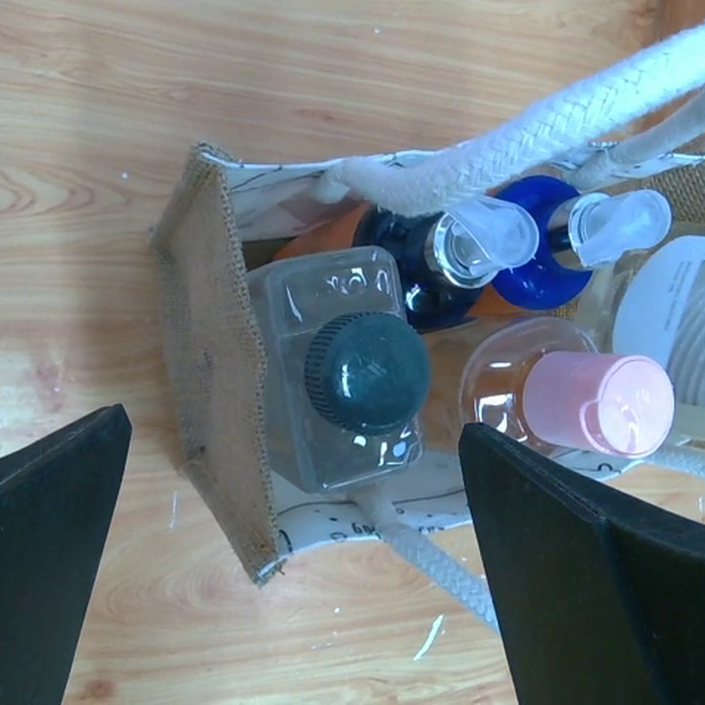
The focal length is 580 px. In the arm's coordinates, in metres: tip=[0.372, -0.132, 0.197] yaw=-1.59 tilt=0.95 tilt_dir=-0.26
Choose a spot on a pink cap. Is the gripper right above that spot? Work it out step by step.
Pink cap: pixel (585, 400)
Where the gripper would land: (258, 419)
Offset right in the picture ≈ 0.083 m
Offset up in the picture ≈ 0.009 m
Picture right, in the arm's axes = (cos(yaw), sin(yaw)) = (cos(-1.59), sin(-1.59)) = (-0.019, -1.000)
Picture up, in the arm's axes = (-sin(yaw), cos(yaw)) = (1.000, -0.019)
Move = offset right × picture right + offset up × picture up = 0.083 × (-0.019, -1.000) + 0.009 × (1.000, -0.019) = (0.007, -0.083) m
New position = tip + move = (0.372, -0.132) + (0.007, -0.083) = (0.379, -0.215) m
Distance to move = √(0.007² + (-0.083)²) = 0.083 m
Lined up (within 0.02 m)? 0.083 ≥ 0.02, so no
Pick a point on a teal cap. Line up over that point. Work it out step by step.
Teal cap: pixel (366, 359)
Where the gripper would land: (258, 419)
Offset right in the picture ≈ 0.022 m
Offset up in the picture ≈ 0.018 m
Picture right, in the arm's axes = (cos(yaw), sin(yaw)) = (cos(-1.59), sin(-1.59)) = (-0.019, -1.000)
Picture up, in the arm's axes = (-sin(yaw), cos(yaw)) = (1.000, -0.019)
Move = offset right × picture right + offset up × picture up = 0.022 × (-0.019, -1.000) + 0.018 × (1.000, -0.019) = (0.018, -0.022) m
New position = tip + move = (0.372, -0.132) + (0.018, -0.022) = (0.390, -0.154) m
Distance to move = √(0.018² + (-0.022)²) = 0.028 m
Lined up before moving (within 0.02 m)? 0.028 ≥ 0.02, so no
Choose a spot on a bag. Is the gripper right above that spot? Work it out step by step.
Bag: pixel (272, 513)
Where the gripper would land: (258, 419)
Offset right in the picture ≈ 0.005 m
Offset up in the picture ≈ -0.029 m
Picture right, in the arm's axes = (cos(yaw), sin(yaw)) = (cos(-1.59), sin(-1.59)) = (-0.019, -1.000)
Picture up, in the arm's axes = (-sin(yaw), cos(yaw)) = (1.000, -0.019)
Move = offset right × picture right + offset up × picture up = 0.005 × (-0.019, -1.000) + (-0.029) × (1.000, -0.019) = (-0.029, -0.004) m
New position = tip + move = (0.372, -0.132) + (-0.029, -0.004) = (0.343, -0.136) m
Distance to move = √((-0.029)² + (-0.004)²) = 0.029 m
Lined up (within 0.02 m)? 0.029 ≥ 0.02, so no
